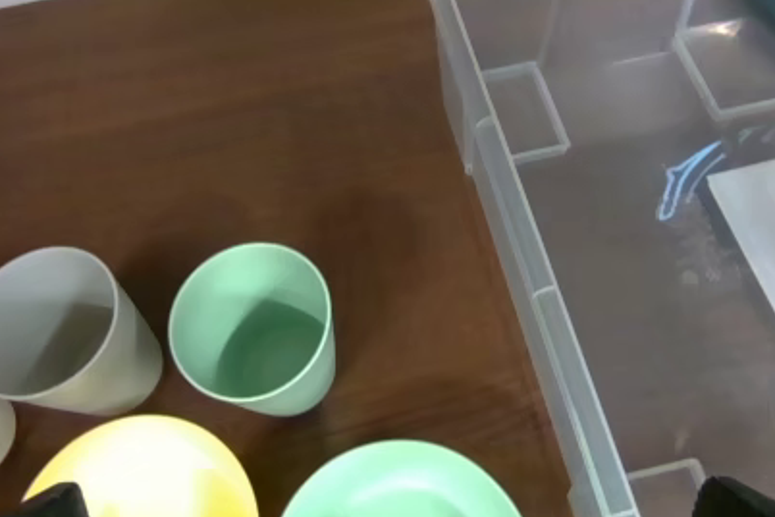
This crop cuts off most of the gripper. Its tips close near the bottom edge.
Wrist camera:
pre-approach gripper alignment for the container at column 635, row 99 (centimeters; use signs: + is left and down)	-16.2, -0.3
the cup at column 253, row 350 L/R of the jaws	left
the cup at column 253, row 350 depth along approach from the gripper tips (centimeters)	24.4
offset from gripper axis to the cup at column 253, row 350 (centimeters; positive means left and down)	8.5, 11.9
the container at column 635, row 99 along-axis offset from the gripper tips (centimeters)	37.1
